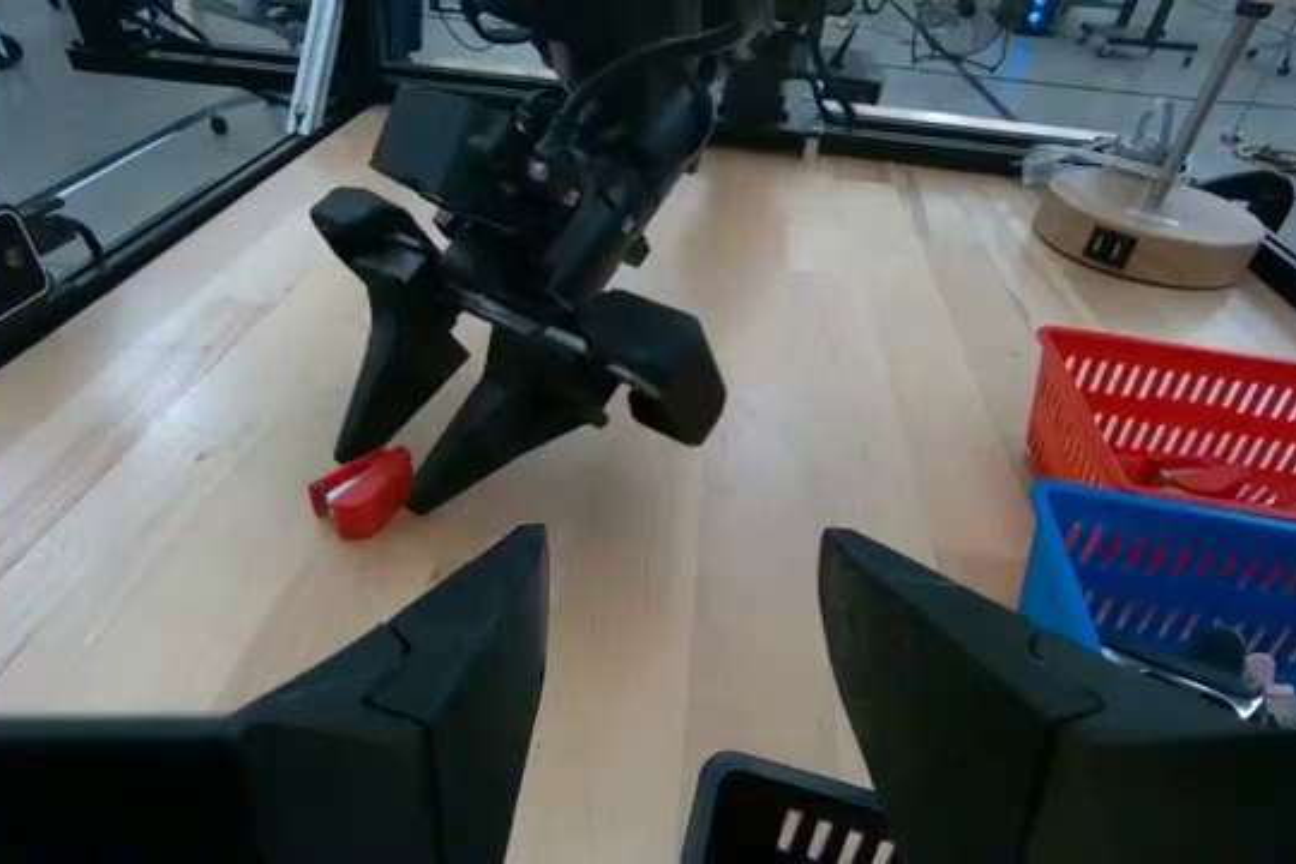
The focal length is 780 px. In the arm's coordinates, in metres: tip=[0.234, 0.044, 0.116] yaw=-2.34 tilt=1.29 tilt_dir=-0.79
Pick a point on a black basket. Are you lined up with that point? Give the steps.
Black basket: at (778, 814)
Where the gripper would land if it went straight down: below the image
Gap right in the image ~ 0.031 m
Gap up in the image ~ 0.010 m
Image right, in the arm's axes = (cos(yaw), sin(yaw)) = (cos(-2.34), sin(-2.34)) = (-0.696, -0.718)
Image up, in the arm's axes = (-sin(yaw), cos(yaw)) = (0.718, -0.696)
Move = gap right * image right + gap up * image up = 0.031 * (-0.696, -0.718) + 0.010 * (0.718, -0.696) = (-0.014, -0.029) m
Target = tip + move = (0.234, 0.044) + (-0.014, -0.029) = (0.220, 0.015) m
Distance to move = sqrt((-0.014)**2 + (-0.029)**2) = 0.032 m
Lined up (within 0.02 m)? 0.032 >= 0.02, so no
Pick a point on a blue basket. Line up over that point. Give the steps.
Blue basket: at (1153, 567)
Where the gripper would land if it went straight down: below the image
Gap right in the image ~ 0.175 m
Gap up in the image ~ 0.103 m
Image right, in the arm's axes = (cos(yaw), sin(yaw)) = (cos(-2.34), sin(-2.34)) = (-0.696, -0.718)
Image up, in the arm's axes = (-sin(yaw), cos(yaw)) = (0.718, -0.696)
Move = gap right * image right + gap up * image up = 0.175 * (-0.696, -0.718) + 0.103 * (0.718, -0.696) = (-0.048, -0.197) m
Target = tip + move = (0.234, 0.044) + (-0.048, -0.197) = (0.186, -0.153) m
Distance to move = sqrt((-0.048)**2 + (-0.197)**2) = 0.203 m
Already lined up (within 0.02 m)? 0.203 >= 0.02, so no
